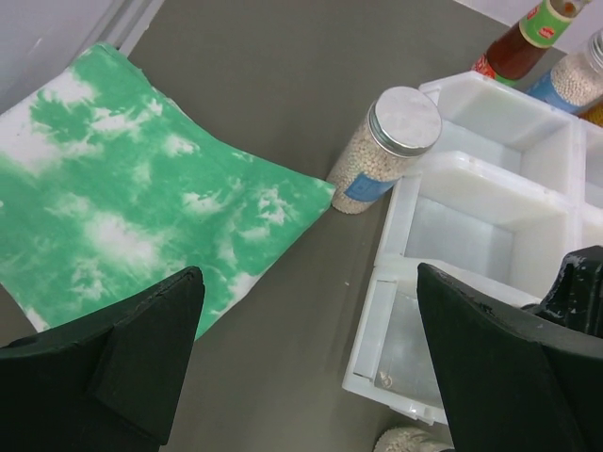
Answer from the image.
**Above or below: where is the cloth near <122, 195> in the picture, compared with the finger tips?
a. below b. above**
b

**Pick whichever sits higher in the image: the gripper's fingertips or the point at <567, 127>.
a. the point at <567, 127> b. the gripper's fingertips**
a

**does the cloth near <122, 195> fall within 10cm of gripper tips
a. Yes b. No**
b

